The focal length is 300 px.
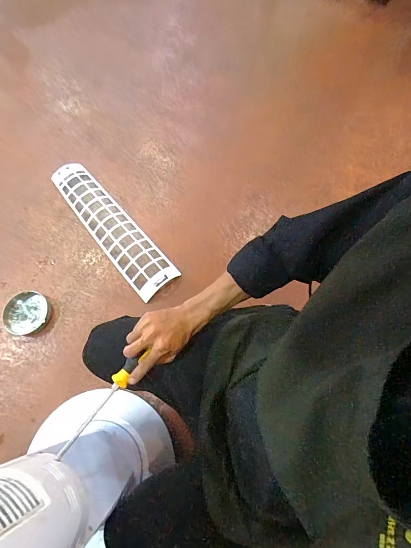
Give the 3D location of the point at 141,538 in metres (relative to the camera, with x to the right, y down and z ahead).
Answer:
(-0.118, 0.492, 0.561)

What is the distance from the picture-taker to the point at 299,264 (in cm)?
40.5

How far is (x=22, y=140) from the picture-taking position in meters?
1.097

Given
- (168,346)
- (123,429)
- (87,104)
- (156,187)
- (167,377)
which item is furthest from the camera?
(87,104)

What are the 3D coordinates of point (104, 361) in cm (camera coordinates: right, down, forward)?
(-20.8, 18.0, 61.9)

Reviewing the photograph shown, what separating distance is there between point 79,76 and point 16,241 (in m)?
0.815

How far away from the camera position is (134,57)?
120.5 cm

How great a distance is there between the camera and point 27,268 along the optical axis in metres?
0.879

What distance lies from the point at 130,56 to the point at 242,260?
118.2cm

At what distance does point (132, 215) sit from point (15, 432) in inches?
25.91

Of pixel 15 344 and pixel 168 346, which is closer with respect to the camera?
pixel 168 346

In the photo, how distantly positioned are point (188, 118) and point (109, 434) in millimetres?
1002

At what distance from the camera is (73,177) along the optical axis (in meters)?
0.975

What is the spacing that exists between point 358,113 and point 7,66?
139.8 cm

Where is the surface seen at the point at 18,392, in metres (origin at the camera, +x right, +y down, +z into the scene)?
(-0.474, 0.301, 0.763)

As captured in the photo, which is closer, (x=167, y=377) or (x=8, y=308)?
(x=167, y=377)

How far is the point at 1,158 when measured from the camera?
1.061m

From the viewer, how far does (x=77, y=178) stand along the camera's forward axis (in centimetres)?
97.7

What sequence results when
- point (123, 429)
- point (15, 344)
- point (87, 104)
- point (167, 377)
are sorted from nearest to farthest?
point (167, 377)
point (123, 429)
point (15, 344)
point (87, 104)

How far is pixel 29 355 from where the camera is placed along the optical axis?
2.623 ft

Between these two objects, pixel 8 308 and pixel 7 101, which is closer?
pixel 8 308

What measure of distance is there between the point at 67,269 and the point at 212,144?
2.161 ft

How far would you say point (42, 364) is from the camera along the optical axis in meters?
0.791
